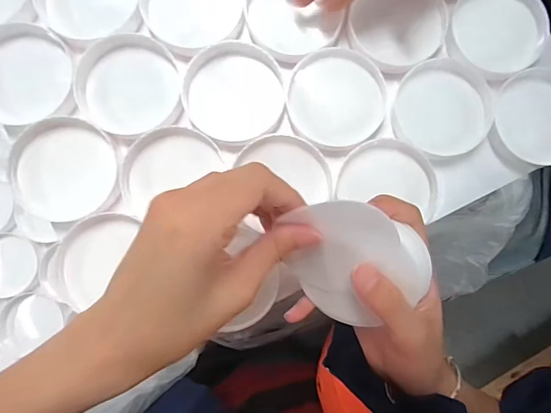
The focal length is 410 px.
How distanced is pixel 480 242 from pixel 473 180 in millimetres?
189

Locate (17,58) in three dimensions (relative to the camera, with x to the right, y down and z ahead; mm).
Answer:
(-197, -114, 335)

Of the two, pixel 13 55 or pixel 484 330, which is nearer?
pixel 13 55

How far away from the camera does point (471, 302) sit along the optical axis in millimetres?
1178

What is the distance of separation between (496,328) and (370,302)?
1163 millimetres

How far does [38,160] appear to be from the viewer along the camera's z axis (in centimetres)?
32.4

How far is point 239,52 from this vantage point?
324mm

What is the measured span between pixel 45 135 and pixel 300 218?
0.218 metres

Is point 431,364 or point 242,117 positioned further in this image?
point 242,117

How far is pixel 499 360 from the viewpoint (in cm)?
117.0

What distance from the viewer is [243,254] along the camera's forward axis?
0.222 meters

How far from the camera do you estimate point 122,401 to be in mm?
478

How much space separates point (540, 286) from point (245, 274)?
1248 millimetres

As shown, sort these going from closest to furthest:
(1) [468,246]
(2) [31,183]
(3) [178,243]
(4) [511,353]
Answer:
(3) [178,243] → (2) [31,183] → (1) [468,246] → (4) [511,353]

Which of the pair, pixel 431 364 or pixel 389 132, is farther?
pixel 389 132

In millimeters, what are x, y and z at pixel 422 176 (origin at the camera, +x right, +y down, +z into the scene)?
(117, -24, 318)

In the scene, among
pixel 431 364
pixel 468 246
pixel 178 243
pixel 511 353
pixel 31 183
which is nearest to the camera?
pixel 178 243

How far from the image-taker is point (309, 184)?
1.064 feet

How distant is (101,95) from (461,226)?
16.42 inches

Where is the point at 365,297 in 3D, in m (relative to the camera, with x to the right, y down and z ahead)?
(0.051, 0.051, 0.226)

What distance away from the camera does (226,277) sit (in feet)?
0.700

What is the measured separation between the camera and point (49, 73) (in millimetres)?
338

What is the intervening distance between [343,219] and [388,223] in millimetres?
24
